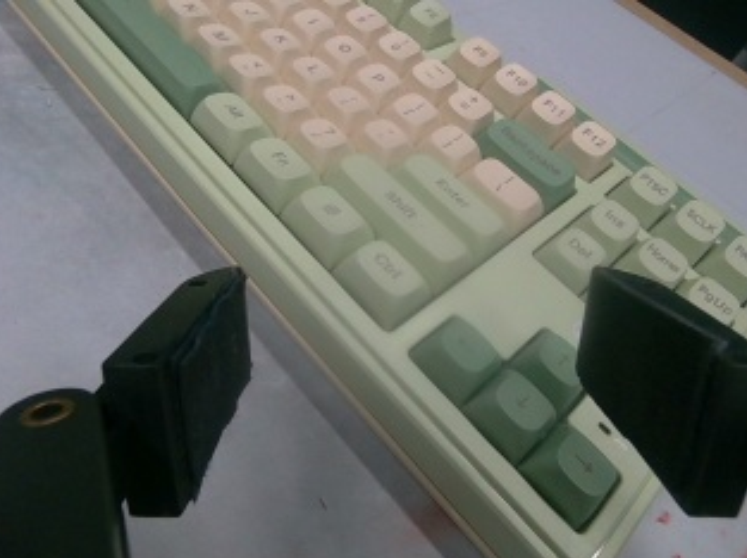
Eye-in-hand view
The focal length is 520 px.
> Looking at the Ctrl key at pixel (375, 275), how wide is it?
About 0.022 m, judging by the image.
